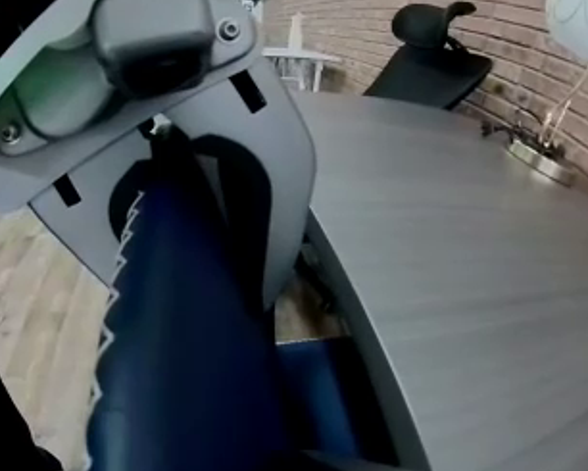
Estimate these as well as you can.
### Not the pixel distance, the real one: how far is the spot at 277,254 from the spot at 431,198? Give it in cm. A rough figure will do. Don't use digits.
twenty centimetres

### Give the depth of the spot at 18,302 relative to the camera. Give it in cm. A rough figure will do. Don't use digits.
eighty-seven centimetres

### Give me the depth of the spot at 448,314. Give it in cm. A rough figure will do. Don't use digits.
fifteen centimetres

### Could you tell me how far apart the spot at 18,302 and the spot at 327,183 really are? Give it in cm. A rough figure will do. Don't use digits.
one hundred thirty-seven centimetres

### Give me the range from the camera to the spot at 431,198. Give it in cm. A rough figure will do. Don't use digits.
twenty-seven centimetres

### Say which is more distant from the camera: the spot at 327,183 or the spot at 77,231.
the spot at 327,183

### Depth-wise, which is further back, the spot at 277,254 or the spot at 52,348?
the spot at 52,348

